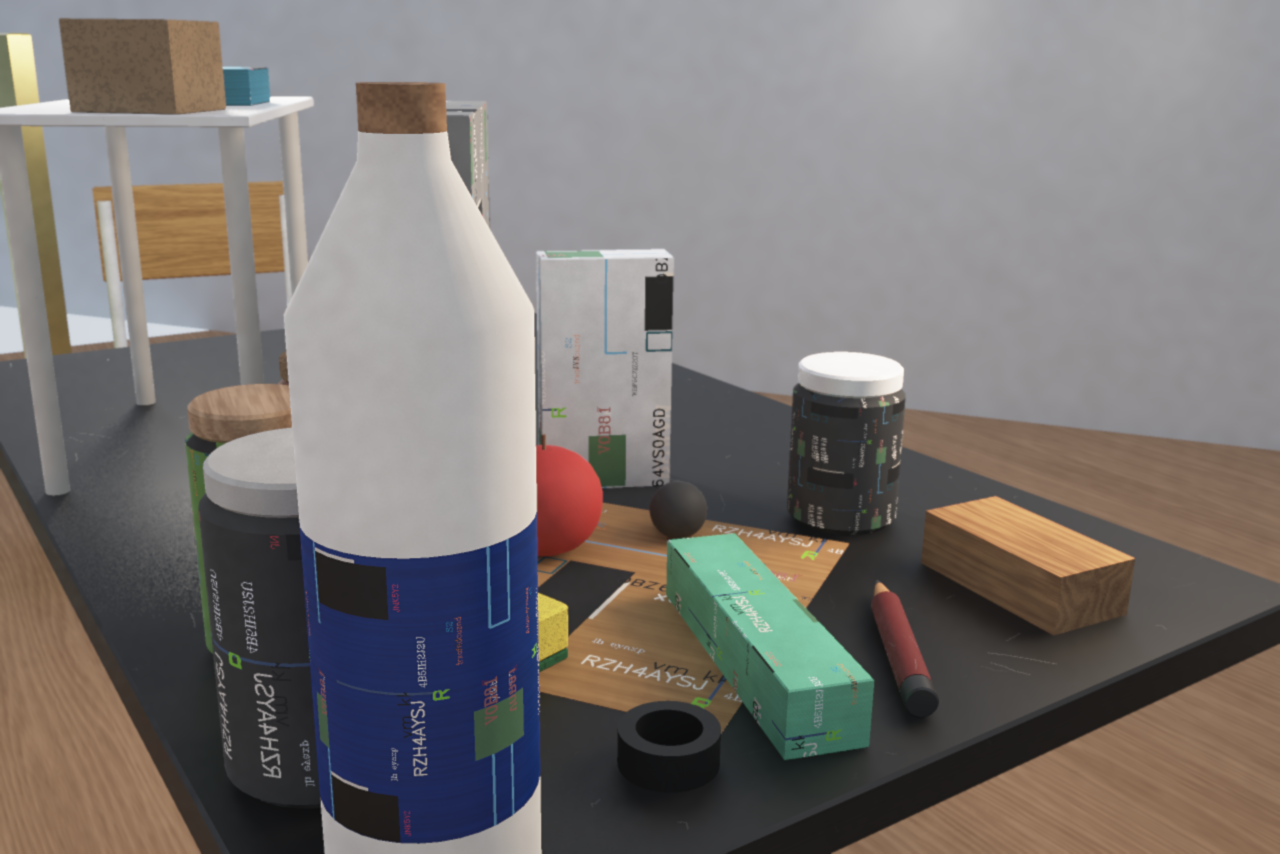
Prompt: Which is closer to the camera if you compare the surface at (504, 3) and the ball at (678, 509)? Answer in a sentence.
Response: The closer one is the ball at (678, 509).

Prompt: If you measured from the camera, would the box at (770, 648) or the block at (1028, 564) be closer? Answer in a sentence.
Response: The box is nearer.

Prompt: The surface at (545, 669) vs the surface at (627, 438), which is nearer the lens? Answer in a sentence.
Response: The surface at (545, 669) is in front.

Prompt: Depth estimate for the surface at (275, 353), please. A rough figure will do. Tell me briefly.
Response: Depth: 132 centimetres.

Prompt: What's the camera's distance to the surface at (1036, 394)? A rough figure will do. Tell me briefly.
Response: Depth: 392 centimetres.

